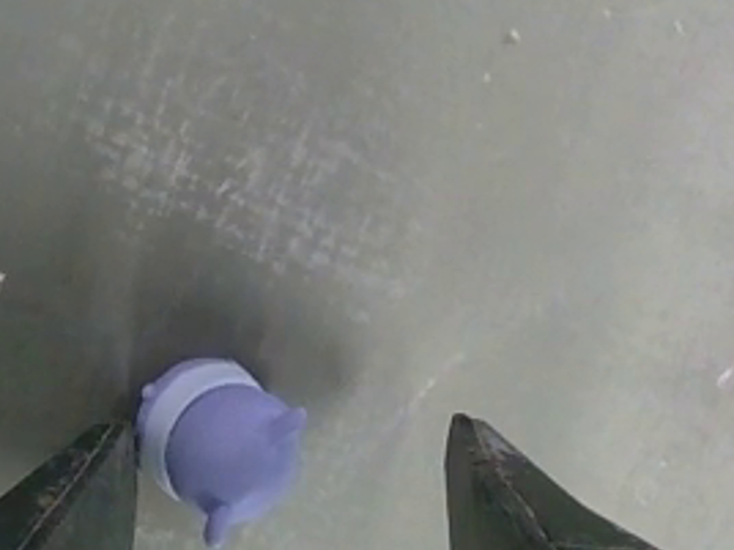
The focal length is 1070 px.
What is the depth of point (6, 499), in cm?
10.9
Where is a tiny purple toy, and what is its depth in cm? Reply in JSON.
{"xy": [217, 436], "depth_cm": 13.9}
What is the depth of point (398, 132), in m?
0.158
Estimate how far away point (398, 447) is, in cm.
17.3
